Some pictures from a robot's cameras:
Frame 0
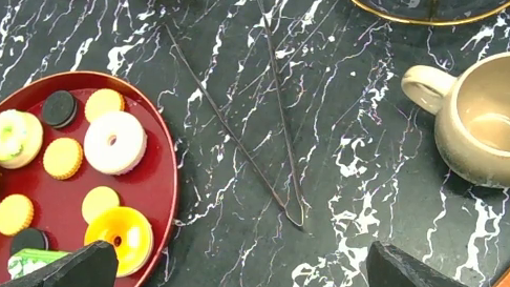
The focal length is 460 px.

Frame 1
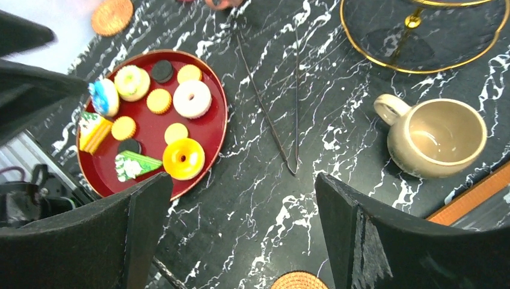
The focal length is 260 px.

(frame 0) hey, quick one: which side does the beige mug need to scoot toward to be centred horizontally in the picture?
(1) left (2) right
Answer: 1
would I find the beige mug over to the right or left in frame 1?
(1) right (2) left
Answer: 1
